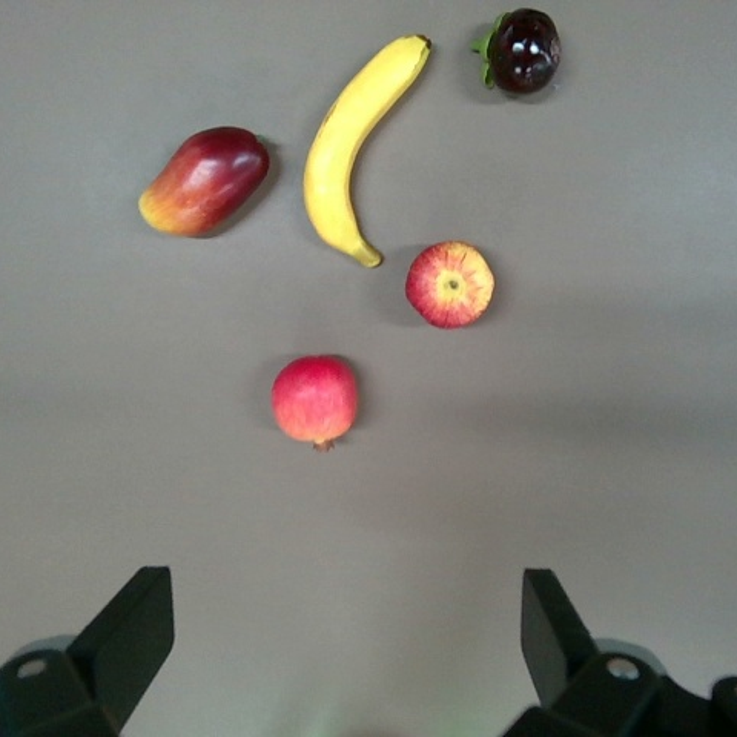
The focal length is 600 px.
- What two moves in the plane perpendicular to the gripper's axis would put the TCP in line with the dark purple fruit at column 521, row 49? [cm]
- Right: 11.5 centimeters, up: 28.6 centimeters.
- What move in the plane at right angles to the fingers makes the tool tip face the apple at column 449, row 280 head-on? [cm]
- Right: 6.3 centimeters, up: 11.1 centimeters.
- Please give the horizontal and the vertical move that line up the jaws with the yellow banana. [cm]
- Right: 0.1 centimeters, up: 26.4 centimeters.
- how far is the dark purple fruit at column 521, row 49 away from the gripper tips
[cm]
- 44.3 centimeters.
